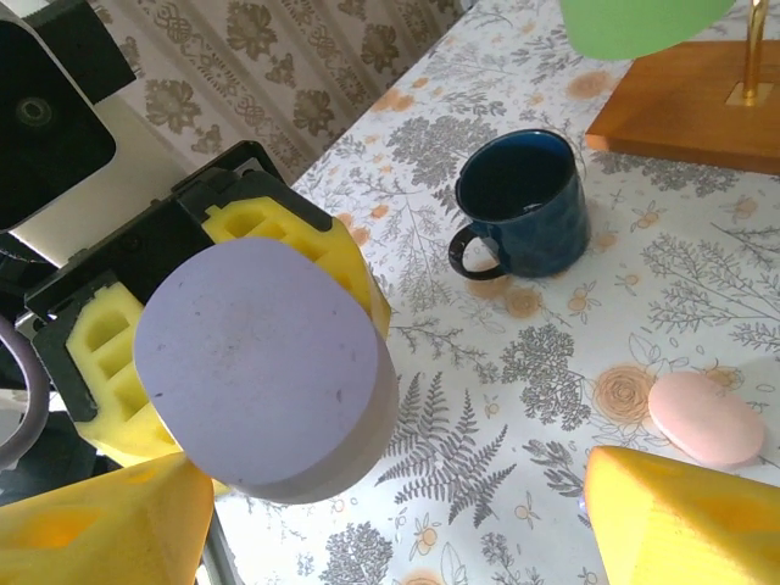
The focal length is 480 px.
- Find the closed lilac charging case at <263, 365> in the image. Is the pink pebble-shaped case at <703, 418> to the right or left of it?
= right
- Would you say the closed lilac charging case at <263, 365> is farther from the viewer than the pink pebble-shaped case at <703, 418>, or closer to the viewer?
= closer
